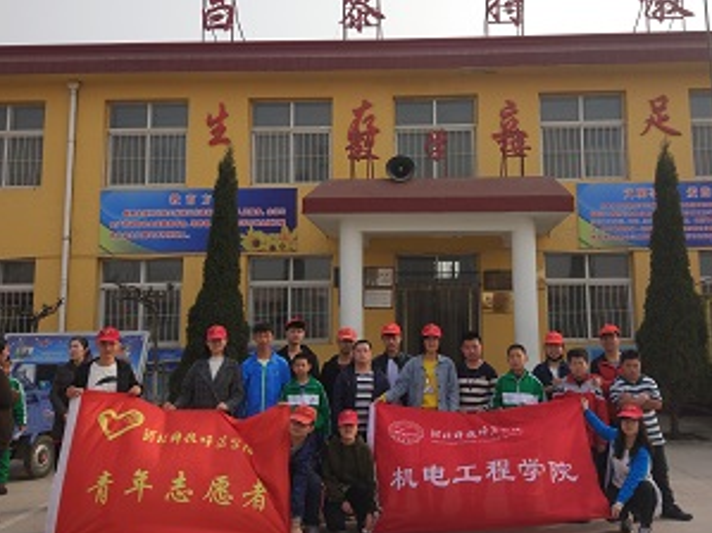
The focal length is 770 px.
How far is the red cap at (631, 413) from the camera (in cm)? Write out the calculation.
Edge pixels: (616, 414), (642, 416)
True size ≈ 20.9 cm
Size in pixels = √((642 − 616)² + (416 − 414)²) = 26 px
Depth = focal length × true size / size in pixels = 770 × 20.9 / 26 = 619.0 cm
